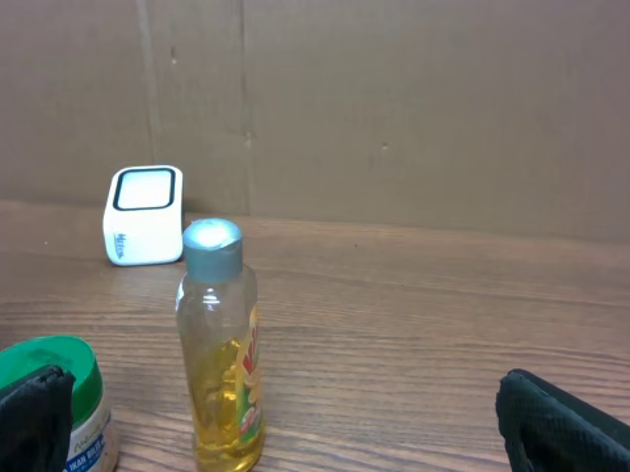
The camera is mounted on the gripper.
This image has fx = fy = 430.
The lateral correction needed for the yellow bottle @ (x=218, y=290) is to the left.
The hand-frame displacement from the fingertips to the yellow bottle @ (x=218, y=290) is 41 millimeters left, 49 millimeters down and 120 millimeters forward.
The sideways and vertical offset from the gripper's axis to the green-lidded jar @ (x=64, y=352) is 139 millimeters left and 98 millimeters down.
